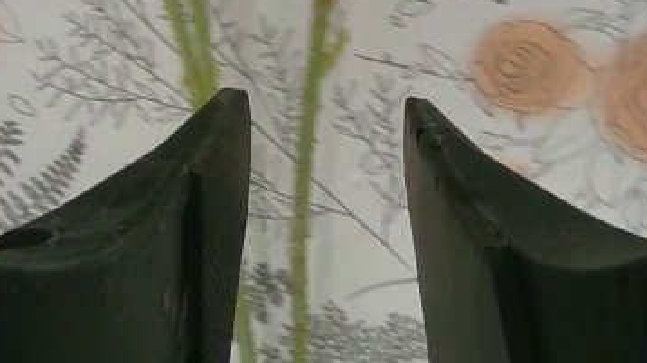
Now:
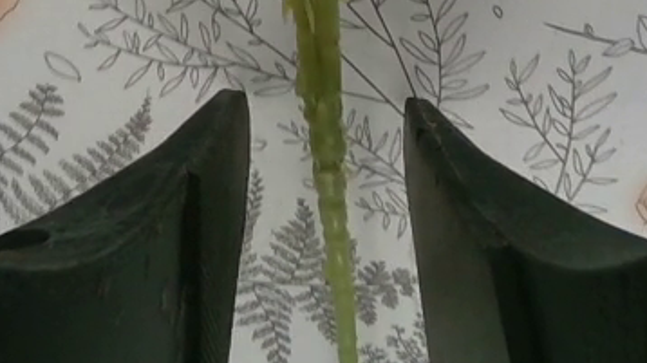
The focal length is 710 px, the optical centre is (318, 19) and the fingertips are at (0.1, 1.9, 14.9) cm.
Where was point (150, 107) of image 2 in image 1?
[84, 135]
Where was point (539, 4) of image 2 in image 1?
[349, 40]
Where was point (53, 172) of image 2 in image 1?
[15, 192]
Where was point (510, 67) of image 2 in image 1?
[336, 90]
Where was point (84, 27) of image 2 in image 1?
[36, 74]
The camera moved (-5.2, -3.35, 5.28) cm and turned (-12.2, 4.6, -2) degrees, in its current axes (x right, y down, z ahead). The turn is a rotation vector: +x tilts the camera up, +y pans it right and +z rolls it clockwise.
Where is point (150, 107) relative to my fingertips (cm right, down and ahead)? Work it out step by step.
In image 1: (84, 135)
Lens distortion: small
With the camera's turn undone = (84, 135) rotated by (12.2, -4.6, 2) degrees = (20, -25)
Shift in y = -25 − 107 = -132 px
Pixels from centre = -25 − 19 = -44 px
Depth = (focal length × move down − pixels from centre × move ahead) ÷ shift = (710 × (-3.35) − (-44) × 5.28) ÷ (-132) = (-2378.5 − (-232.32)) ÷ (-132) = -2146.18 ÷ (-132) = 16.3 cm
Right of the camera = (x − centre x) × depth ÷ focal length = (150 − 318) × 16.3 ÷ 710 = -3.9 cm
Down from the camera = (y − centre y) × depth ÷ focal length = (107 − 19) × 16.3 ÷ 710 = 2.0 cm
Offset = (right, down, depth) − fingertips = (-3.9, 2.0, 16.3) − (0.1, 1.9, 14.9) = (-4.0, 0.1, 1.4) cm
Between the fingers? maybe
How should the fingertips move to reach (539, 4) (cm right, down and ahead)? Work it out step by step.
In image 1: (349, 40)
Lens distortion: small
With the camera's turn undone = (349, 40) rotated by (12.2, -4.6, 2) degrees = (294, -113)
Shift in x = 294 − 539 = -245 px
Pixels from centre = 294 − 318 = -24 px
Depth = (focal length × move right − pixels from centre × move ahead) ÷ shift = (710 × (-5.2) − (-24) × 5.28) ÷ (-245) = (-3692 − (-126.72)) ÷ (-245) = -3565.28 ÷ (-245) = 14.6 cm
Right of the camera = (x − centre x) × depth ÷ focal length = (539 − 318) × 14.6 ÷ 710 = 4.5 cm
Down from the camera = (y − centre y) × depth ÷ focal length = (4 − 19) × 14.6 ÷ 710 = -0.3 cm
Offset = (right, down, depth) − fingertips = (4.5, -0.3, 14.6) − (0.1, 1.9, 14.9) = (4.4, -2.2, -0.3) cm
Between the fingers? maybe
